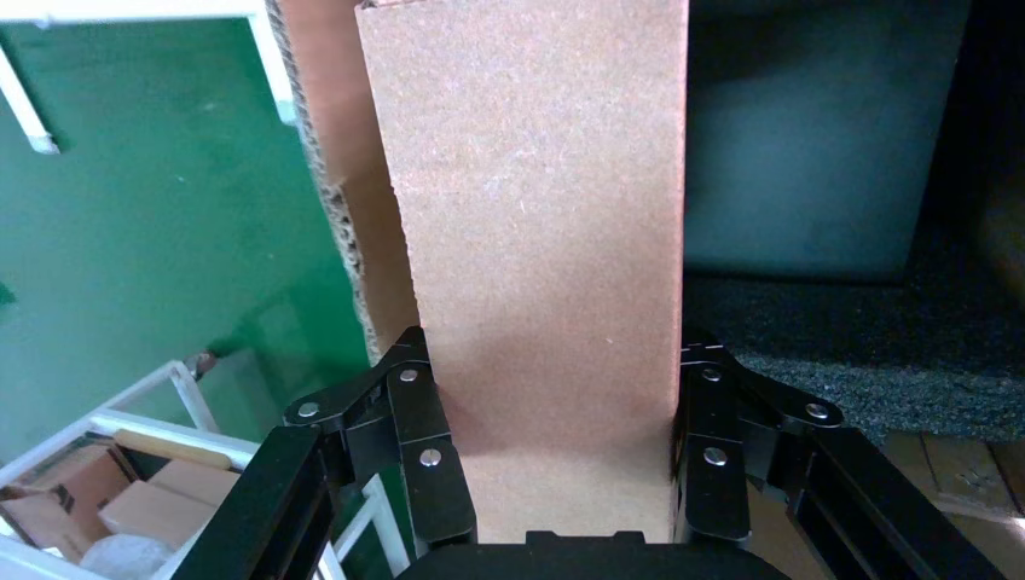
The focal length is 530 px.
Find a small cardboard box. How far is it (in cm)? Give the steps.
Pixel: (539, 242)
Endpoints: (411, 271), (681, 271)
Apparent span = 681 - 411 = 270 px
True span: about 5.7 cm
Distance = focal length * true span / apparent span = 530 * 5.7 / 270 = 11.2 cm
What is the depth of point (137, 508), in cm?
117.8
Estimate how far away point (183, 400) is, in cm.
173.0
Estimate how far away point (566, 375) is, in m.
0.119
